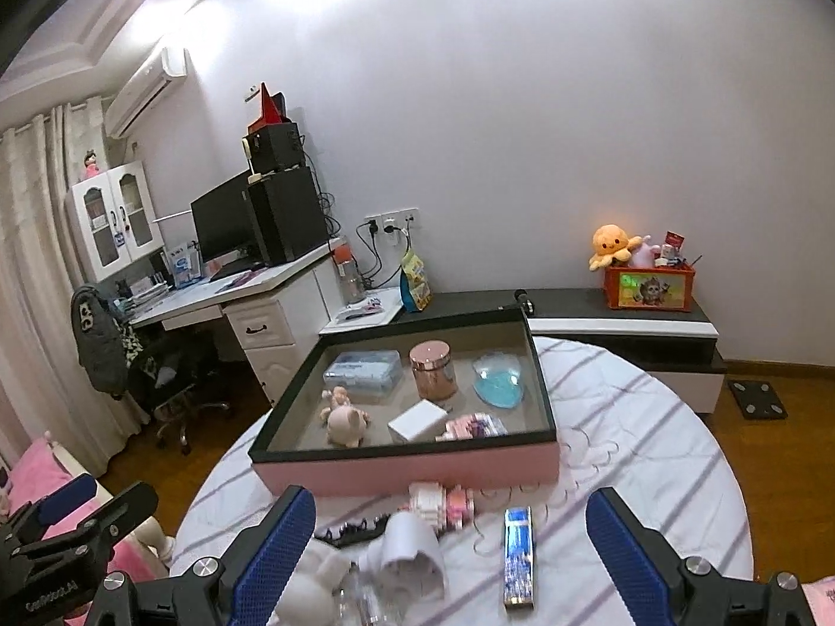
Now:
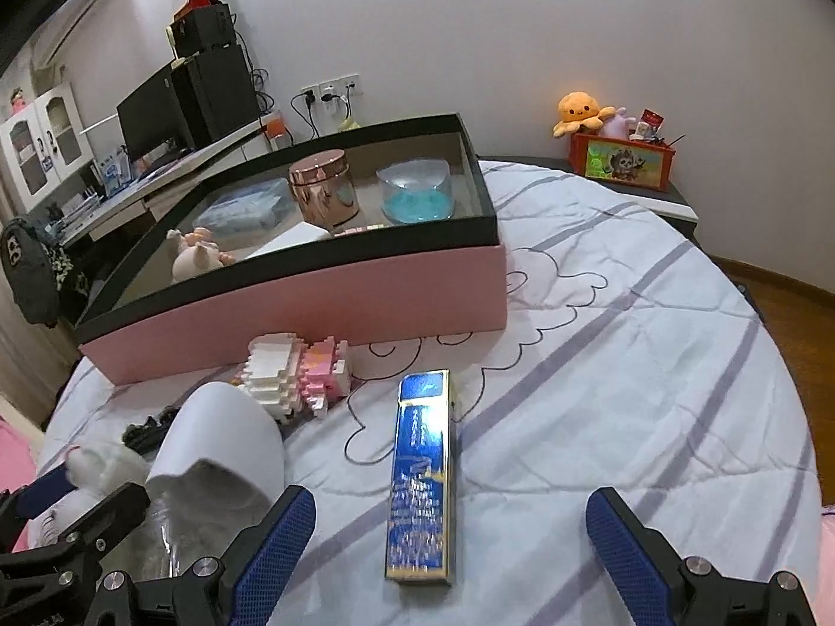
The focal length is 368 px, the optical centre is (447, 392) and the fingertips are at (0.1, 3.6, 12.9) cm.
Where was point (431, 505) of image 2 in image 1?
[525, 571]
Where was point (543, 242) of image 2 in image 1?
[580, 421]
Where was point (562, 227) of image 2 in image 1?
[593, 407]
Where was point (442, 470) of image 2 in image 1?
[529, 555]
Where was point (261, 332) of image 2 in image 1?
[415, 480]
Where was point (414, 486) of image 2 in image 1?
[516, 563]
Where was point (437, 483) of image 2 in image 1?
[527, 561]
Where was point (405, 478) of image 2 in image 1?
[512, 559]
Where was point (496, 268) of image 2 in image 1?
[554, 452]
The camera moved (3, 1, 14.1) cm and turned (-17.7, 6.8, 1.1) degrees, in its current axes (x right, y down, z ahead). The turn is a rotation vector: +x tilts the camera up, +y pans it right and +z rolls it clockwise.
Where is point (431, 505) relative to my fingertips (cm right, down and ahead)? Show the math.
Same point in image 1: (525, 571)
Lens distortion: too large to triangulate
Estimated depth ~ 11.1 cm
Right of the camera = (x - centre x) * depth / focal length = (431 - 447) * 11.1 / 368 = -0.5 cm
Down from the camera = (y - centre y) * depth / focal length = (505 - 392) * 11.1 / 368 = 3.4 cm
Offset = (right, down, depth) - fingertips = (-0.5, 3.4, 11.1) - (0.1, 3.6, 12.9) = (-0.6, -0.2, -1.8) cm
Between the fingers? yes
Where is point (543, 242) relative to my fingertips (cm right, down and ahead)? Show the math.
Same point in image 1: (580, 421)
Lens distortion: too large to triangulate
Estimated depth ~ 20.8 cm
Right of the camera ~ 5.9 cm
Down from the camera ~ -9.3 cm
Offset = (right, down, depth) - fingertips = (5.9, -9.3, 20.8) - (0.1, 3.6, 12.9) = (5.8, -12.9, 7.9) cm
Between the fingers? no
